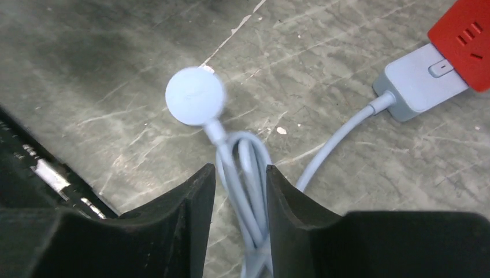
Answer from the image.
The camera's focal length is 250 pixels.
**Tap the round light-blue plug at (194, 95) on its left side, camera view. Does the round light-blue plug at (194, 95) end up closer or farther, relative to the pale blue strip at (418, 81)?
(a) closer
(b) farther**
a

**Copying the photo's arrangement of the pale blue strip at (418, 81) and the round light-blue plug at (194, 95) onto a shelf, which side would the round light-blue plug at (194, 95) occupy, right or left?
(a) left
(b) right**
a

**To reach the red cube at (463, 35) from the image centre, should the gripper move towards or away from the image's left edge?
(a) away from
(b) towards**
a

